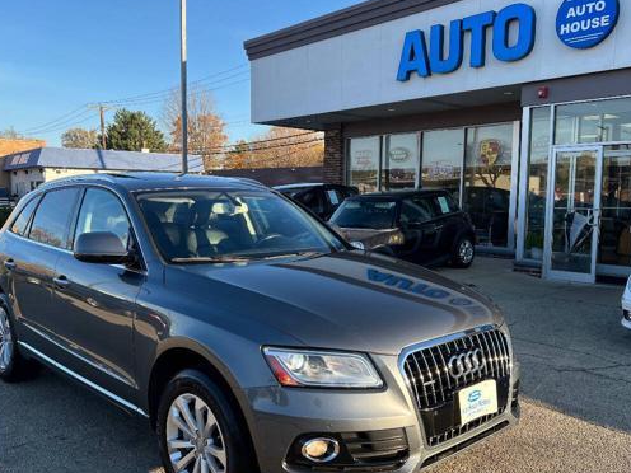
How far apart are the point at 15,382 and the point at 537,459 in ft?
13.4

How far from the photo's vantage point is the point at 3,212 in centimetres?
1486

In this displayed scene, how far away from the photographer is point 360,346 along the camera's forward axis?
8.48ft

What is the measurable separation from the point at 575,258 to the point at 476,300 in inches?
317

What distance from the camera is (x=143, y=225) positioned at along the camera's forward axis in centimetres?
353

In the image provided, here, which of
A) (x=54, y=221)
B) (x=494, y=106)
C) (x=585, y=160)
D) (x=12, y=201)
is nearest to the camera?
(x=54, y=221)

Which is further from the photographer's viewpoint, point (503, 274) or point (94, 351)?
point (503, 274)

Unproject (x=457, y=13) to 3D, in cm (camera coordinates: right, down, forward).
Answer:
(288, -452, 1230)

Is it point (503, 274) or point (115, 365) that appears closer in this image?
point (115, 365)

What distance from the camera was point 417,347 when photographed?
267 cm

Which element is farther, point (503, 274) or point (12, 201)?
point (12, 201)

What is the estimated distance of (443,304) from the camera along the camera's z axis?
10.1 feet

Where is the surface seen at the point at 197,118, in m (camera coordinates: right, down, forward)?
(-11.59, -11.57, 59.22)

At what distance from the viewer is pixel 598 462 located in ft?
11.5

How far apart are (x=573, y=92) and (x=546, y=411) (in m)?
8.04

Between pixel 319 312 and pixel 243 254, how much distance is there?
0.99 m

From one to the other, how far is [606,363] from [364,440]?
3838 mm

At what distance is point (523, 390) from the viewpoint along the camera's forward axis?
468cm

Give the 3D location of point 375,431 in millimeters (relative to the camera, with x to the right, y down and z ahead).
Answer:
(256, 828, 2519)

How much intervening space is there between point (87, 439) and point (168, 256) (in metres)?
1.48

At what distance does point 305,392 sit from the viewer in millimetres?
2510

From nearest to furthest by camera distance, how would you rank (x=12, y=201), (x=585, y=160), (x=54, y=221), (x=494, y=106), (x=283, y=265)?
(x=283, y=265) → (x=54, y=221) → (x=585, y=160) → (x=494, y=106) → (x=12, y=201)

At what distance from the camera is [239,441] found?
2.63 meters
